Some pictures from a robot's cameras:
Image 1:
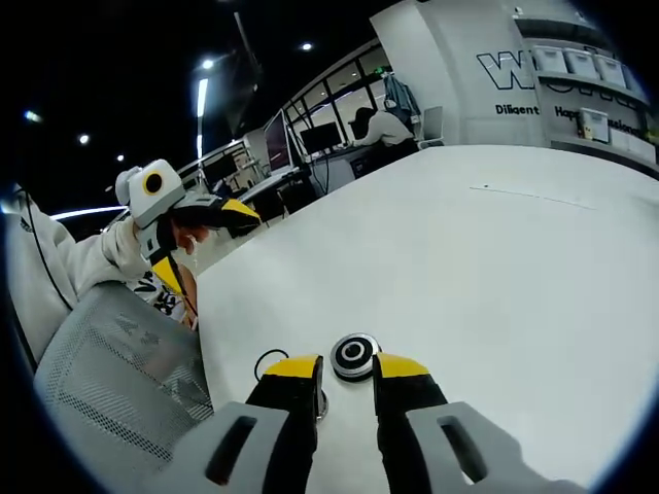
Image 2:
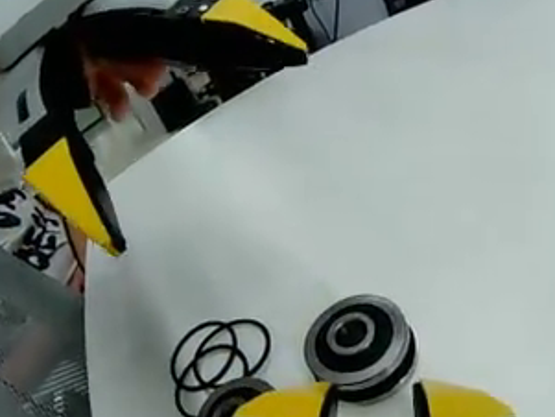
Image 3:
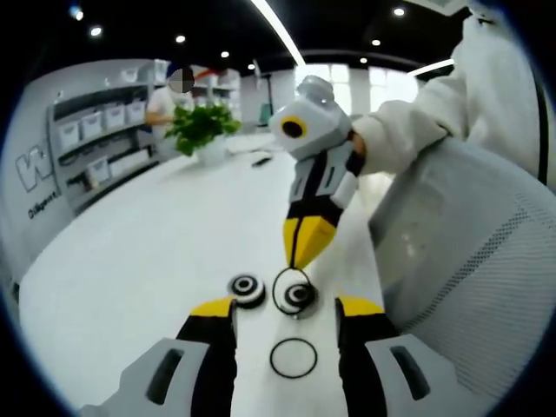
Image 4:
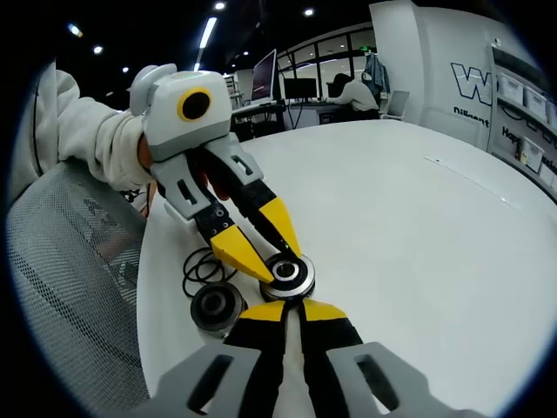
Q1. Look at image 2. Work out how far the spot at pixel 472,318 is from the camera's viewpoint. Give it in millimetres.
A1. The camera is 138 millimeters from the spot at pixel 472,318.

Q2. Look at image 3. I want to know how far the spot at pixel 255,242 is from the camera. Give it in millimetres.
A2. The depth is 285 millimeters.

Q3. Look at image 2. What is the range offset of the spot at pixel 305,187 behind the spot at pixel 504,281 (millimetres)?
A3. About 141 millimeters further away.

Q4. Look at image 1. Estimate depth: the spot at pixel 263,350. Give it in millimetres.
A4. Estimated at 219 millimeters.

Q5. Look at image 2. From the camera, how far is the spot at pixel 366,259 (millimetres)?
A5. Roughly 195 millimeters from the viewpoint.

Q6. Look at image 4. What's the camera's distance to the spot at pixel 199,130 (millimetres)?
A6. Around 122 millimeters.

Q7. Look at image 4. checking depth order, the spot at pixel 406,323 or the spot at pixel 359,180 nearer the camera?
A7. It looks like the spot at pixel 406,323 is nearer.

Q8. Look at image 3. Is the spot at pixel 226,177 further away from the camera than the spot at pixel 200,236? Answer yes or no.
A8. Yes

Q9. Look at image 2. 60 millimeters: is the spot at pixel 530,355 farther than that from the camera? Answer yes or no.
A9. Yes

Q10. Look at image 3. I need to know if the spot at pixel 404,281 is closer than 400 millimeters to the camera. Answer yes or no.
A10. Yes

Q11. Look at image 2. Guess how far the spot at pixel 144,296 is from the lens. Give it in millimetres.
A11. 268 millimeters from the camera.

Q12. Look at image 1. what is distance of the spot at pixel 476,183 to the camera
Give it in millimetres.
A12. Maybe 407 millimeters.

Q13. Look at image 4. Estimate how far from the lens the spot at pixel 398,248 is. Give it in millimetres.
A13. Maybe 149 millimeters.

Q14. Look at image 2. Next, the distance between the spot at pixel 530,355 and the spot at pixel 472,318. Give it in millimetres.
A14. ~30 millimeters

